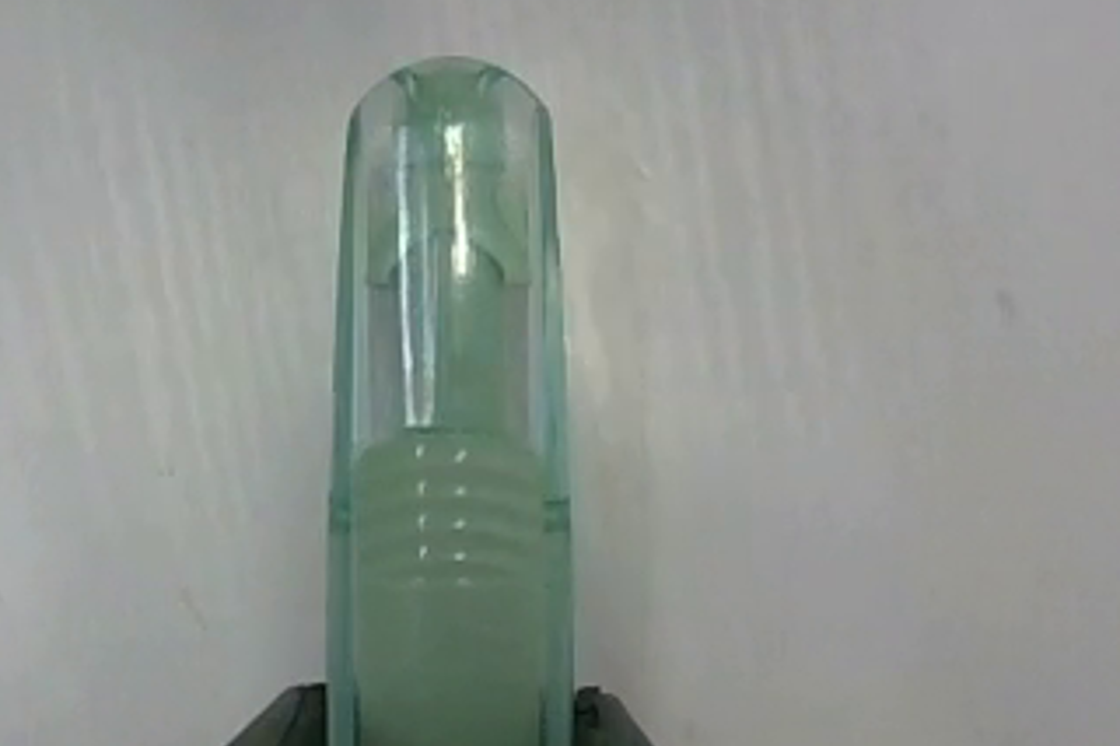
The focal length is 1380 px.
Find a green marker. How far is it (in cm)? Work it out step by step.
Pixel: (449, 422)
Edges: (330, 481), (568, 481)
Apparent size = 568 - 330 = 238 px
Real size ≈ 2.5 cm
Distance from the camera = focal length × real size / apparent size = 1380 × 2.5 / 238 = 14.5 cm
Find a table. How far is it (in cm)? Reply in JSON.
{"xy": [1104, 250], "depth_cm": 16.4}
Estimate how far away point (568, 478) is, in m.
0.148
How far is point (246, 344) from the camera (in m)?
0.161
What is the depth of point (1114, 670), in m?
0.168
